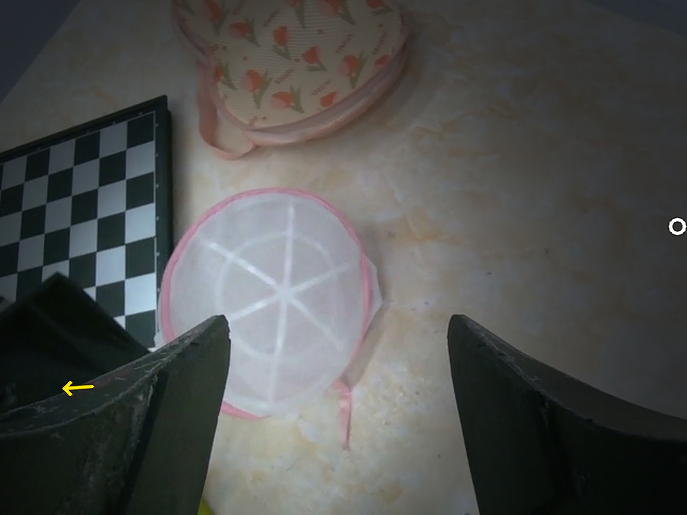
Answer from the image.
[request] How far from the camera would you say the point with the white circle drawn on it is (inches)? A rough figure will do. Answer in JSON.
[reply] {"answer_in": 13}
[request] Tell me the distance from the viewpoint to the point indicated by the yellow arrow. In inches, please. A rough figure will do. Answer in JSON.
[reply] {"answer_in": 8}
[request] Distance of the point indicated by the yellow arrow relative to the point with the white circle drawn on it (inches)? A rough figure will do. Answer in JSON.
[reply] {"answer_in": 16}
